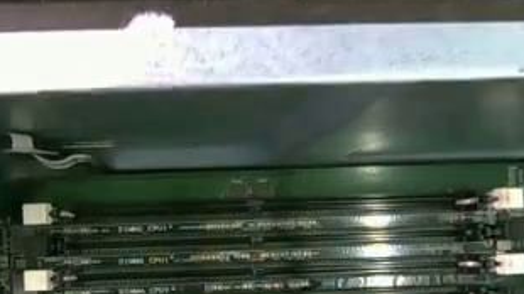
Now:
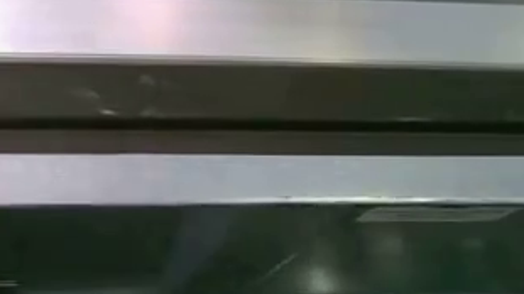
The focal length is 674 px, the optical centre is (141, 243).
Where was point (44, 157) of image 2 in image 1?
[257, 30]
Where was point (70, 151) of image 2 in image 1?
[284, 22]
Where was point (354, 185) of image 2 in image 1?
out of view
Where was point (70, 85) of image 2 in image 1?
out of view
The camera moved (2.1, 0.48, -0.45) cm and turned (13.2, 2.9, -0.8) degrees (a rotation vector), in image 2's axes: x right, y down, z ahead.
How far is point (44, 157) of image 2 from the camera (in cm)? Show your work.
Same point in image 1: (257, 30)
Lens distortion: small
Without the rotation = (257, 30) rotated by (-13.2, -2.9, 0.8) degrees = (220, 194)
Shift in x = 220 − 44 = 176 px
Pixels from centre = 220 − 141 = 79 px
Depth = (focal length × move right − pixels from centre × move ahead) / shift = (674 × 2.1 − 79 × (-0.45)) / 176 = (1415.4 − (-35.55)) / 176 = 1450.95 / 176 = 8.2 cm
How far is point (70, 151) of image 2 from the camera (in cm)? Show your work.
Same point in image 1: (284, 22)
Lens distortion: small
Without the rotation = (284, 22) rotated by (-13.2, -2.9, 0.8) degrees = (245, 187)
Shift in x = 245 − 70 = 175 px
Pixels from centre = 245 − 141 = 104 px
Depth = (focal length × move right − pixels from centre × move ahead) / shift = (674 × 2.1 − 104 × (-0.45)) / 175 = (1415.4 − (-46.8)) / 175 = 1462.2 / 175 = 8.4 cm
